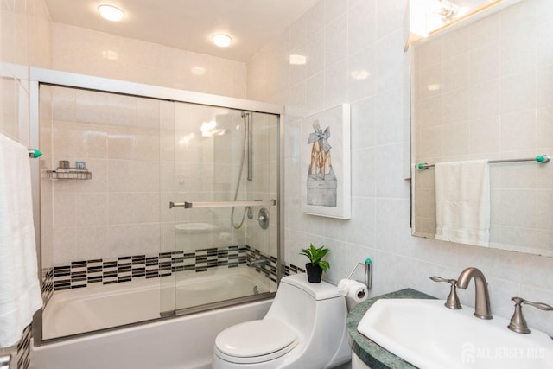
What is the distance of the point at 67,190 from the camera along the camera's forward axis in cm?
229

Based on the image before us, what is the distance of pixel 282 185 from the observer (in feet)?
7.74

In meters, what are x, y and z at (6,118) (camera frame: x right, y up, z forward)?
(-1.06, 0.26, 1.15)

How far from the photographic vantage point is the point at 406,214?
1381 millimetres

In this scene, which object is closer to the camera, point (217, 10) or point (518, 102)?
point (518, 102)

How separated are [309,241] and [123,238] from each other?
157cm

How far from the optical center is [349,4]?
1718mm

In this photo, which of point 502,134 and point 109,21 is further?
point 109,21

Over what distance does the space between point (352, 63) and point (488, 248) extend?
3.82 feet

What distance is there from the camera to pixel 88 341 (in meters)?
1.62

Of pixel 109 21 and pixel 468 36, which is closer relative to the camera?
pixel 468 36

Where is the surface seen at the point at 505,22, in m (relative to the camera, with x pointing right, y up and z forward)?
(0.79, 0.56, 1.02)

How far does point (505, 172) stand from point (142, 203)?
8.13ft

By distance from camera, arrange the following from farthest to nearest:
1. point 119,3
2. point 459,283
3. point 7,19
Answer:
1. point 119,3
2. point 7,19
3. point 459,283

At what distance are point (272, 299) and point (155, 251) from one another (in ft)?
3.70

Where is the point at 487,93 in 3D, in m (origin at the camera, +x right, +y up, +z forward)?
(0.77, 0.33, 1.06)

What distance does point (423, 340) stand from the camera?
1080 mm

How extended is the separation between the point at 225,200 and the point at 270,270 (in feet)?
2.28

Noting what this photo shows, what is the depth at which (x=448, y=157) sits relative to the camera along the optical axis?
46.6 inches

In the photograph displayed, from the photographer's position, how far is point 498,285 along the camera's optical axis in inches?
41.1

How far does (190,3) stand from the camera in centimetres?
202

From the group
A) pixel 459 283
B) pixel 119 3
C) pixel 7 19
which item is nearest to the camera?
pixel 459 283

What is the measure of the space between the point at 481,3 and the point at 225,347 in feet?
6.07
